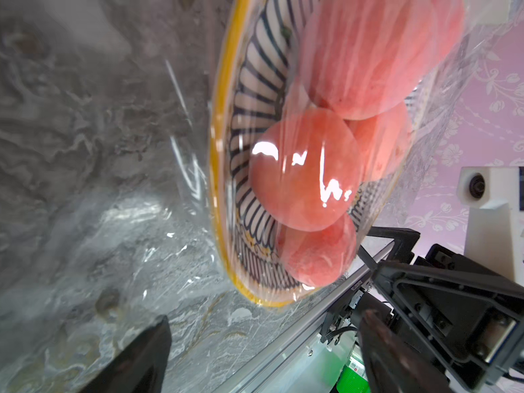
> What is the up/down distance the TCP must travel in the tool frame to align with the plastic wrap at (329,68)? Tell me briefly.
Should be 0.090m up.
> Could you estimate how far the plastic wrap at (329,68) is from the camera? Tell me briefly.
About 0.083m.
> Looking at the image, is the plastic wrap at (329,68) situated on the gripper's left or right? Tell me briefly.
Hmm, right.
